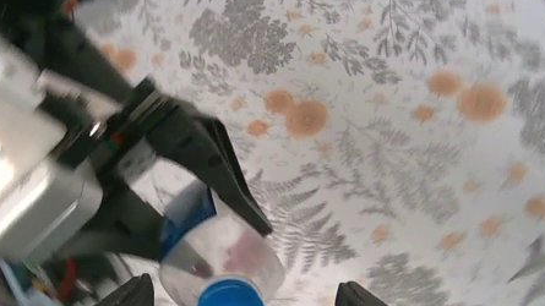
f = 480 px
Which lateral direction should the end effector move to get clear of the bottle?
1. right
2. left
=> 1.
Would moving the gripper ahead by 20 mm carry its fingertips past the bottle?
1. No
2. Yes
=> 1.
